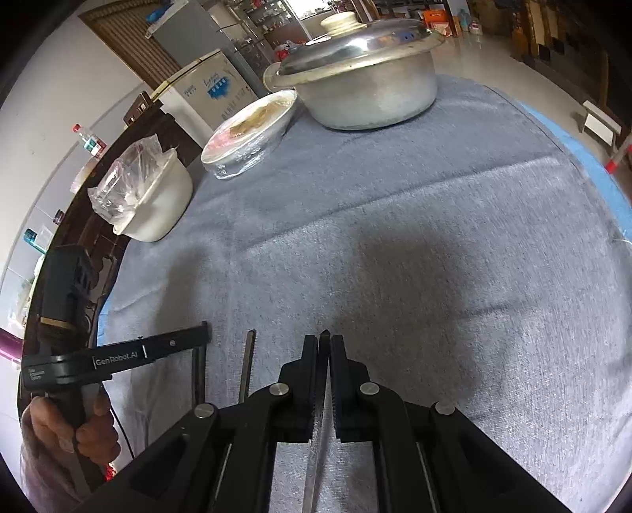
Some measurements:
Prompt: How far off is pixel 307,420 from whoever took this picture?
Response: about 0.07 m

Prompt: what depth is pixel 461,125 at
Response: about 0.19 m

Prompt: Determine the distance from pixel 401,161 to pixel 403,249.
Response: about 0.10 m

